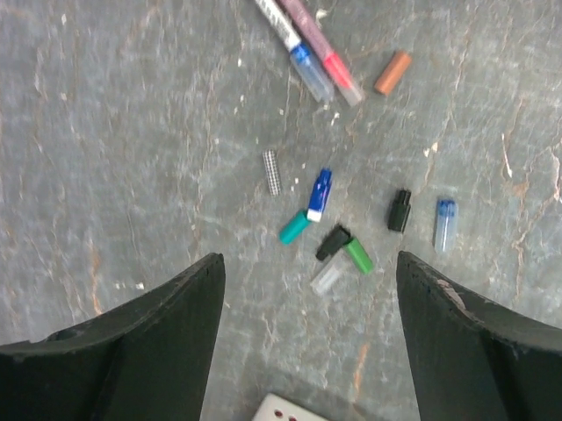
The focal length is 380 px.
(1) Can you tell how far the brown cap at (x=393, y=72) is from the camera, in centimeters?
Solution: 26.5 cm.
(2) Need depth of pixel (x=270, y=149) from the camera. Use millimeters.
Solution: 307 mm.
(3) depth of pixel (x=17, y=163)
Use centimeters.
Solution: 36.0 cm.
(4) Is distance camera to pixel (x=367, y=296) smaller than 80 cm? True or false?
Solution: True.
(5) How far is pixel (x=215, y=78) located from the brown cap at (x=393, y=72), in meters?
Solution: 0.136 m.
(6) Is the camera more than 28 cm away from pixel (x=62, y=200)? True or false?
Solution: True.
